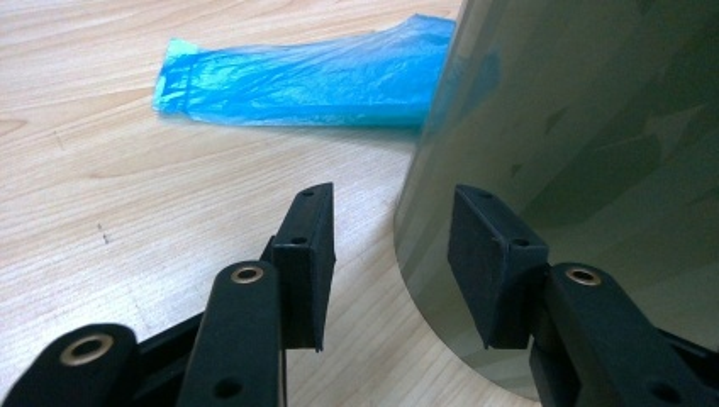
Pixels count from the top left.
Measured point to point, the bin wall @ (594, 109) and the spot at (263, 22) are 26.8 cm apart.
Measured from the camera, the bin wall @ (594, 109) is 8.7 cm away.
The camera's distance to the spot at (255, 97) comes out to 23.4 cm.
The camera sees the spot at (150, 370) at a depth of 6.3 cm.
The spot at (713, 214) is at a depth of 7.0 cm.
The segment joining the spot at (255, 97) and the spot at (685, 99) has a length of 21.3 cm.
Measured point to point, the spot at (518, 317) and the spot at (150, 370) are 7.1 cm apart.
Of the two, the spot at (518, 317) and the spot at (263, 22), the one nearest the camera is the spot at (518, 317).
